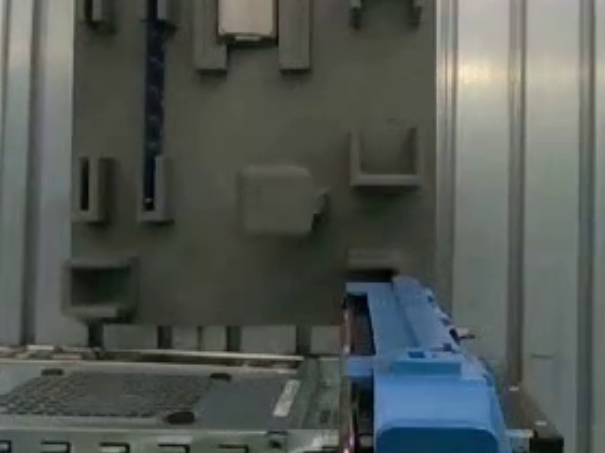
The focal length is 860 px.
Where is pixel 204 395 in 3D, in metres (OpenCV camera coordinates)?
(-0.042, 0.073, 0.382)

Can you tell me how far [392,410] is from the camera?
131 mm

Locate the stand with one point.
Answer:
[256, 130]

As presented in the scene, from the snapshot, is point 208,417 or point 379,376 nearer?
point 379,376

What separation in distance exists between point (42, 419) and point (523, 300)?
26.9 cm

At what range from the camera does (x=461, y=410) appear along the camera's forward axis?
0.428 feet

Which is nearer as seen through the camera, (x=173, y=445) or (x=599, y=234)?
(x=173, y=445)

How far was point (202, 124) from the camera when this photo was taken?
0.490 meters

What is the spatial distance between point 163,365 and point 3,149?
169 mm

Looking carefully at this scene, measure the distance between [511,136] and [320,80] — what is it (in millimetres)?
114

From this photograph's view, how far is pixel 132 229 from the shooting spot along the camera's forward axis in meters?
0.493

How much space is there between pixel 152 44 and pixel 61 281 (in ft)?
0.450

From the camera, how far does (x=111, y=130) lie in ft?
1.623

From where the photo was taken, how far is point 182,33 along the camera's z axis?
0.490 meters

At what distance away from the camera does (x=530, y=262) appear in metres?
0.484

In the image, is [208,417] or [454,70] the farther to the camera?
[454,70]

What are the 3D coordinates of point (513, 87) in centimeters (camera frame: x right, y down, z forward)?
(12.2, -8.1, 48.7)

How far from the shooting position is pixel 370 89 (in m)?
0.480
